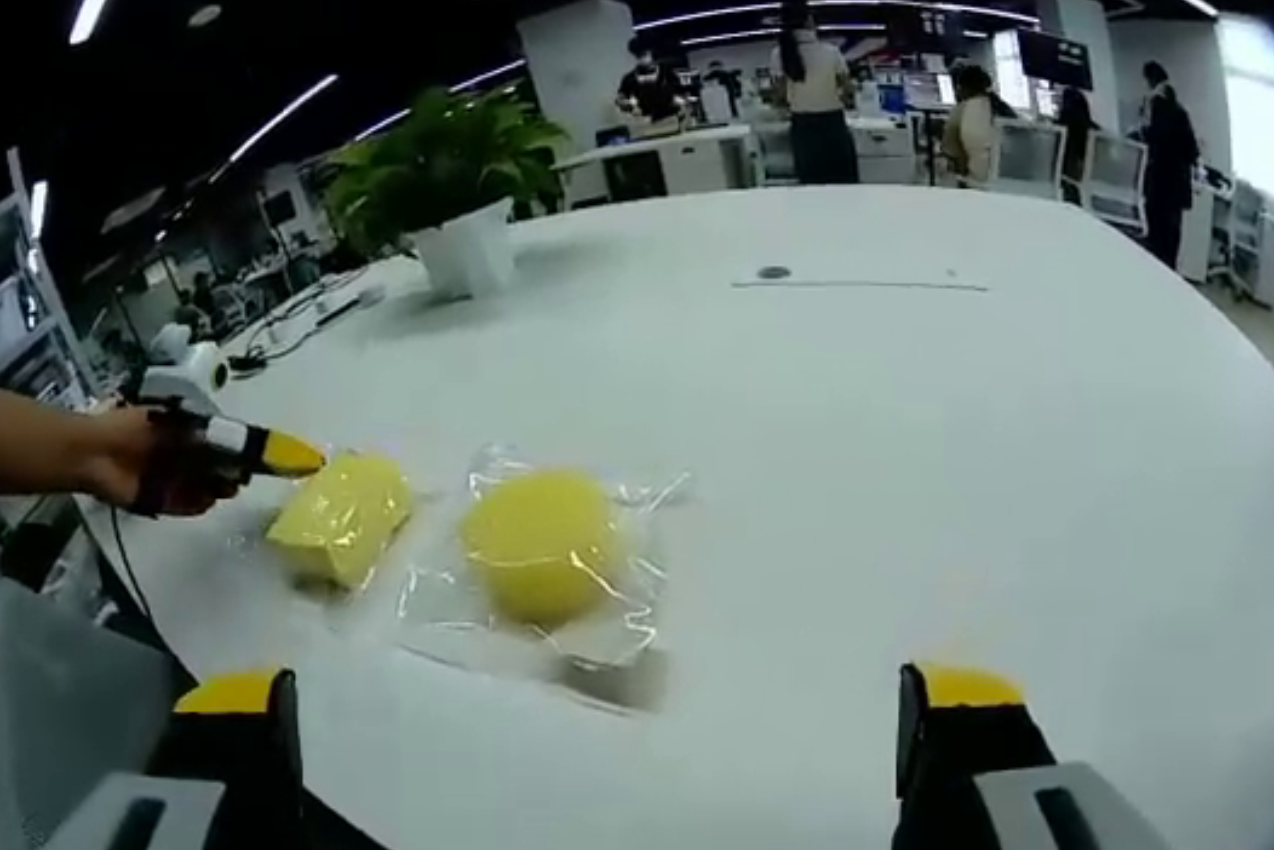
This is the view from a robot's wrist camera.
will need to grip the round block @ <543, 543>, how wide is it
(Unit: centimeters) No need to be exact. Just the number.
8

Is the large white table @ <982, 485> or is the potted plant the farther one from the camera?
potted plant

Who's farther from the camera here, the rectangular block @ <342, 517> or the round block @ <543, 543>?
rectangular block

